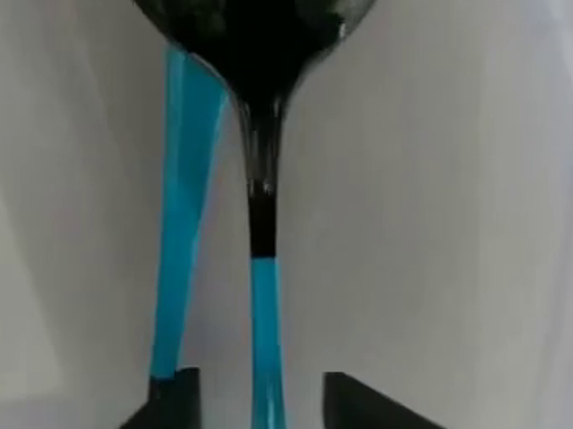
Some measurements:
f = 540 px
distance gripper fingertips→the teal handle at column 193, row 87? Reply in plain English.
The separation between the fingertips and the teal handle at column 193, row 87 measures 5.9 cm.

